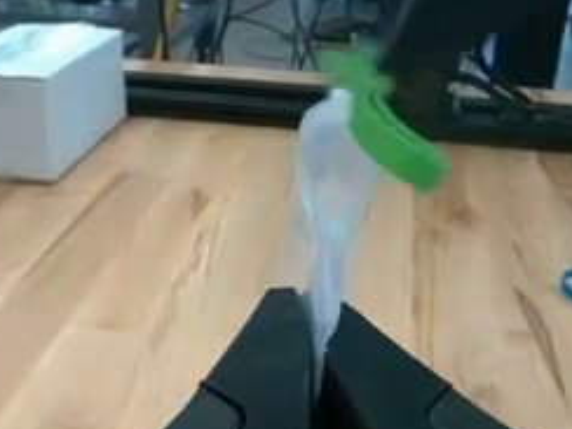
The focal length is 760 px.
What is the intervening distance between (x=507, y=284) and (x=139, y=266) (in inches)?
8.50

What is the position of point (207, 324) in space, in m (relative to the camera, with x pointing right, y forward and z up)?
(-0.042, 0.402, -0.058)

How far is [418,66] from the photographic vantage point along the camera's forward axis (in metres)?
0.149

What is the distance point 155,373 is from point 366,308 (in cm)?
12.5

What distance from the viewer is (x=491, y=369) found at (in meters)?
0.380

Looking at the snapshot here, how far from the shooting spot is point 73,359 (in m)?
0.368

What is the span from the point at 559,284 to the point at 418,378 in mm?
403

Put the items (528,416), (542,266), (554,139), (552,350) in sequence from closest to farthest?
(528,416) → (552,350) → (542,266) → (554,139)

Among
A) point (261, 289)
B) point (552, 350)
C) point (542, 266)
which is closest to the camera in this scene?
point (552, 350)

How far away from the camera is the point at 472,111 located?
670mm

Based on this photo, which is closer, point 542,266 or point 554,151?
point 542,266

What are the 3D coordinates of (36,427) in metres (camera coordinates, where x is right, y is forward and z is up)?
(-0.109, 0.324, -0.093)

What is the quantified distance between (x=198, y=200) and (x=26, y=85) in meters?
0.144

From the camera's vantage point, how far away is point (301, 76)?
76.8 centimetres

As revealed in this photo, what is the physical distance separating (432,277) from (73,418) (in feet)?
0.738

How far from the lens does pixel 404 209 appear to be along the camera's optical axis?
53.6cm

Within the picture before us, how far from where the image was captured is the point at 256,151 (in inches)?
24.43

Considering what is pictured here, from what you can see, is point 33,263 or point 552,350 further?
point 33,263

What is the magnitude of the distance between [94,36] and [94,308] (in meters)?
0.290

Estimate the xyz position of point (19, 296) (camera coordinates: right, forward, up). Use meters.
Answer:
(-0.149, 0.415, -0.046)

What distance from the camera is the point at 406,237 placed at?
50.1 cm

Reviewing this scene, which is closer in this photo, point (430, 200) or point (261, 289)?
point (261, 289)

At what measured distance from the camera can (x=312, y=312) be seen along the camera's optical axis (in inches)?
3.80
